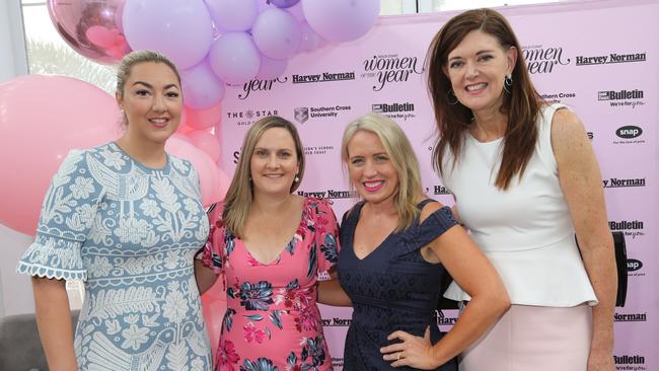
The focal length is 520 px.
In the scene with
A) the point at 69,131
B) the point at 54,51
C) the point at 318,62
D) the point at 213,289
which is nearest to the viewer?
the point at 69,131

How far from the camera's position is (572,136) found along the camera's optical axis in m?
1.44

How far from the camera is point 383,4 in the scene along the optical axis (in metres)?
3.84

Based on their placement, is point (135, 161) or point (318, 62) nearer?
point (135, 161)

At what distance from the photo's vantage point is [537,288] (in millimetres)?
1518

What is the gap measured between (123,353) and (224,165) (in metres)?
1.69

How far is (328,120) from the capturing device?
2982 millimetres

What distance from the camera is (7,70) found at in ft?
12.3

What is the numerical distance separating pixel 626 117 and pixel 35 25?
403 centimetres

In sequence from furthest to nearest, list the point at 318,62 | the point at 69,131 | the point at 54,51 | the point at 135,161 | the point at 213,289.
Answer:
the point at 54,51 > the point at 318,62 > the point at 213,289 > the point at 69,131 > the point at 135,161

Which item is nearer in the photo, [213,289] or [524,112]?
[524,112]

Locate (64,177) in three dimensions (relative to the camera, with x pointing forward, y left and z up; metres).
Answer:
(1.36, 0.69, 0.02)

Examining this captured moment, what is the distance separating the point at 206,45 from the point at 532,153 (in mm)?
1598

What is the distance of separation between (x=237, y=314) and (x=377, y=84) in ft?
5.48

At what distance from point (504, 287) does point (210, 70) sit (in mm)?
1817

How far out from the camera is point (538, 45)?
9.21ft

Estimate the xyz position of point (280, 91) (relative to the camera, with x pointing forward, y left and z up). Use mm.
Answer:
(2943, 279, 532)

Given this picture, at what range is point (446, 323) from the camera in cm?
307

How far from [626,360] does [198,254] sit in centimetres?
248

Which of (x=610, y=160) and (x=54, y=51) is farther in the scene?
(x=54, y=51)

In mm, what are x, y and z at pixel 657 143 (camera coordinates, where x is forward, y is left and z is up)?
(2771, -1750, 225)

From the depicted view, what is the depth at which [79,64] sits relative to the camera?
154 inches

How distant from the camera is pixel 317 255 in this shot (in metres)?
1.81
